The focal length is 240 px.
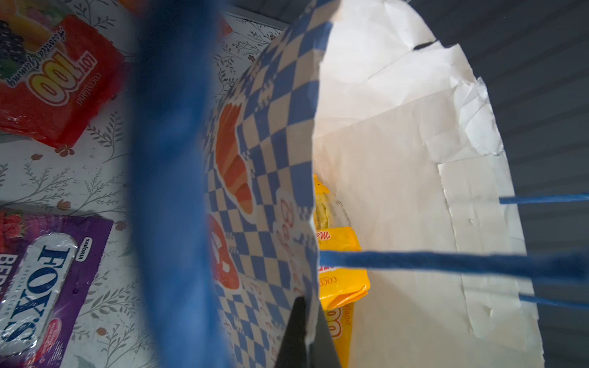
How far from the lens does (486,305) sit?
21.0cm

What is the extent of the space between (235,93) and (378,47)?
0.267ft

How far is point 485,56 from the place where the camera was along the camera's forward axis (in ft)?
1.600

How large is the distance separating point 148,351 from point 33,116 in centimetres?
26.4

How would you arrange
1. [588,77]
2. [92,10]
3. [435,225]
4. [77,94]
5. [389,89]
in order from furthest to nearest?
[588,77]
[92,10]
[77,94]
[435,225]
[389,89]

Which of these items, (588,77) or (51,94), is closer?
(51,94)

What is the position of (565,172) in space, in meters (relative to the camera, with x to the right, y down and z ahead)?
(0.521, -0.021, 0.430)

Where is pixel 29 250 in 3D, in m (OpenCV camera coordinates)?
(-0.251, 0.058, 0.242)

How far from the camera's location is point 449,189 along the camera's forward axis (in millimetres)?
223

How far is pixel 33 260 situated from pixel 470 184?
41.6cm

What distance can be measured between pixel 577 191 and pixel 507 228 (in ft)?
1.353

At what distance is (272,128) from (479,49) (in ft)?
2.092

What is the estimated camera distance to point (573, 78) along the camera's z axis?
39.9 cm

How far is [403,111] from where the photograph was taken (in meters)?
0.213

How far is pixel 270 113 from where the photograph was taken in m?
0.087

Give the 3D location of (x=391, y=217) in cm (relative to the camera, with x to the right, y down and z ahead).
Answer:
(10.8, 3.5, 26.0)

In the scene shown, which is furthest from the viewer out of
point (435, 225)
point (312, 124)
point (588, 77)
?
point (588, 77)

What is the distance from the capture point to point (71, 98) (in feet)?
0.869

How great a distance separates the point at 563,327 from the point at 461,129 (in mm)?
604

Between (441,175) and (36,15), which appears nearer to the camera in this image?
(441,175)

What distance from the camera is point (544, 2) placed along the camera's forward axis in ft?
1.342

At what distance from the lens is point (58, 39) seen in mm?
257

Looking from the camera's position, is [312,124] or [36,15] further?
[36,15]
